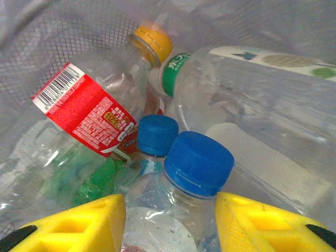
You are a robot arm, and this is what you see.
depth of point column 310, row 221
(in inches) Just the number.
2.5
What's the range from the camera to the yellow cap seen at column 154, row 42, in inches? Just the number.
5.6
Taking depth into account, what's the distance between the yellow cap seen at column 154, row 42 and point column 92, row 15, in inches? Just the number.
1.7
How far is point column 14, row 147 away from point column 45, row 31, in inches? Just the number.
3.1
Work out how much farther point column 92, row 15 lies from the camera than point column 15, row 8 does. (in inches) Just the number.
0.8
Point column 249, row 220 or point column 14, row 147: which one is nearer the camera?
point column 249, row 220
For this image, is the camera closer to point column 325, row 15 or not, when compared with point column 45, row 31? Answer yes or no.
Yes
